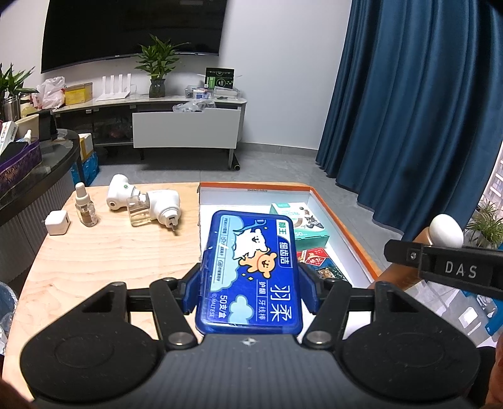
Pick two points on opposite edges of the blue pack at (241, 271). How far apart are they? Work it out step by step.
Physical span ≈ 5.6 cm
Endpoints: (201, 271), (297, 273)
Span in pixels = √((297 - 201)² + (273 - 271)²) = 96 px
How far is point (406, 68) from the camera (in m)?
0.865
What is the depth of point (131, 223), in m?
0.363
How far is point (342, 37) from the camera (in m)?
1.322
